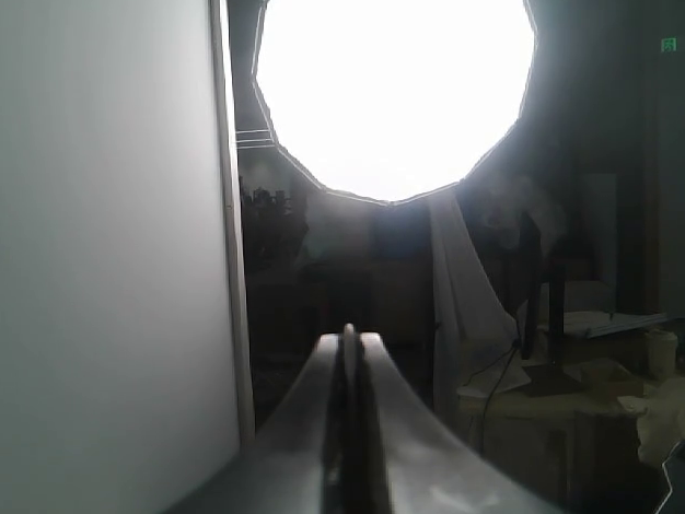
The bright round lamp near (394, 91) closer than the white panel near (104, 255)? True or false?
false
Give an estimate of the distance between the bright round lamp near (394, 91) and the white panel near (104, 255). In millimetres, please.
1144mm
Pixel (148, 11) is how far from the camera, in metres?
1.067m
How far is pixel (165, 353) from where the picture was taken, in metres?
1.147m
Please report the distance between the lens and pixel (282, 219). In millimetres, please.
3165mm
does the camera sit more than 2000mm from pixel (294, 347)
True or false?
true
